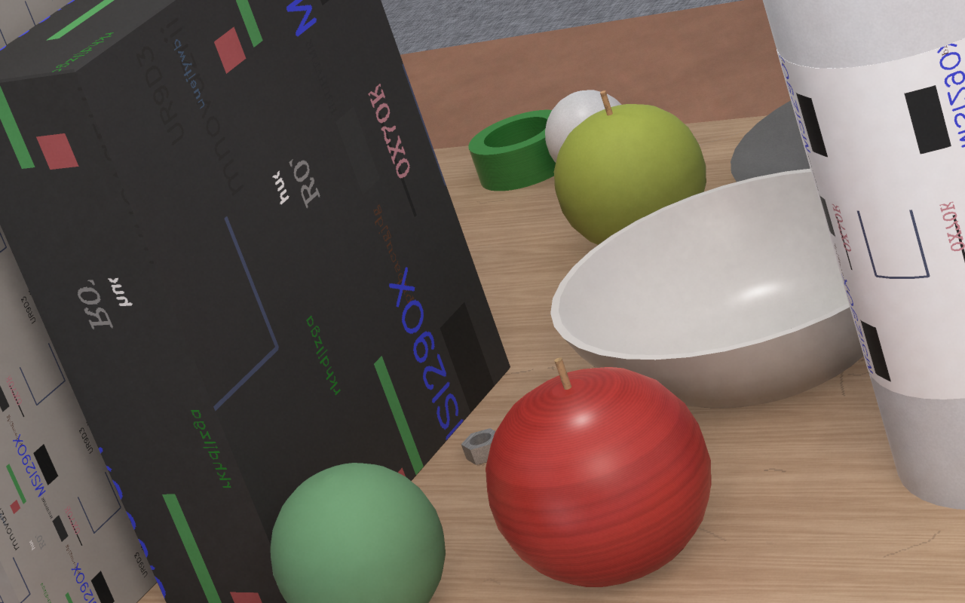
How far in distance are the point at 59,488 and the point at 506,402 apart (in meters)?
0.177

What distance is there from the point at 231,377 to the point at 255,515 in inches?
1.88

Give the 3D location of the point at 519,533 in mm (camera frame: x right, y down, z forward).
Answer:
(11, 72, 728)

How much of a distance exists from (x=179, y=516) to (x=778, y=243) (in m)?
0.253

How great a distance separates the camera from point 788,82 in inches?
27.31

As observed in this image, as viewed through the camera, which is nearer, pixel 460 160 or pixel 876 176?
pixel 876 176

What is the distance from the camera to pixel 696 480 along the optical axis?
2.384ft

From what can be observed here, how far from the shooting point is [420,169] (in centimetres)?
87.3

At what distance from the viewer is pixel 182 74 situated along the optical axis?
30.02 inches

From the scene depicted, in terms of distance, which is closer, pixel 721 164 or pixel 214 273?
pixel 214 273

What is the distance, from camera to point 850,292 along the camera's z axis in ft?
2.355

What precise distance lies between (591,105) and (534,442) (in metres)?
0.356

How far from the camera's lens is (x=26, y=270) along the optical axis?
30.55 inches

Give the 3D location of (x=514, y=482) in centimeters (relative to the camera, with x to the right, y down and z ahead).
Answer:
(1.0, 5.6, 72.4)

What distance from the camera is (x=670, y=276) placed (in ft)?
2.936

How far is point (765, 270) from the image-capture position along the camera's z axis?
0.893 m

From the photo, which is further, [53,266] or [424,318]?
[424,318]
